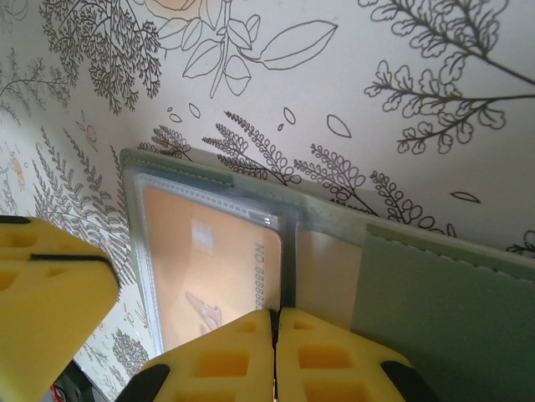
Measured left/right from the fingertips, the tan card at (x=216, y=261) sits 19mm to the left.
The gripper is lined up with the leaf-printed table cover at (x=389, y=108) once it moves 23mm to the right and 61mm up.
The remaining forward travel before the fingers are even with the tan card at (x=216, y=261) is 20mm.
